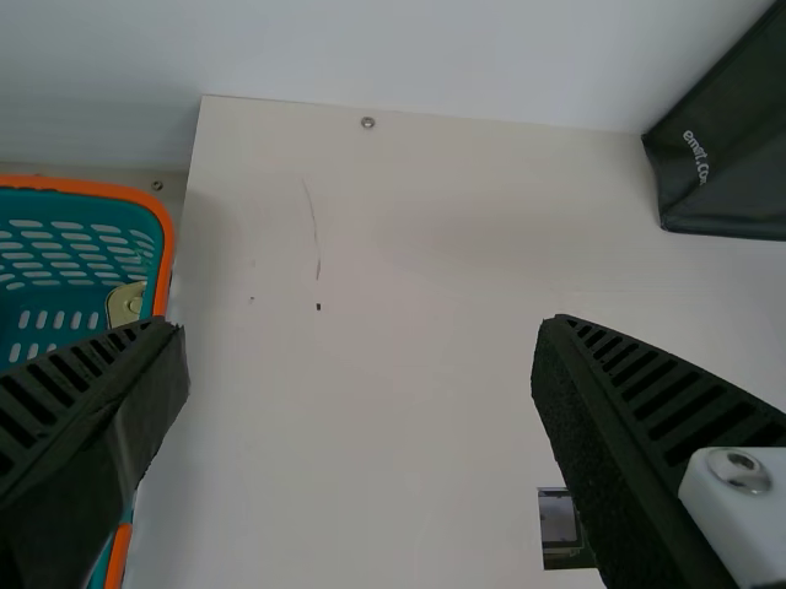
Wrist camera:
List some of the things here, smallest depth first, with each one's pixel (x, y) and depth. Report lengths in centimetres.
black fabric bag: [717, 158]; 45.4 cm
teal plastic basket: [62, 255]; 47.1 cm
beige metal object: [123, 304]; 49.7 cm

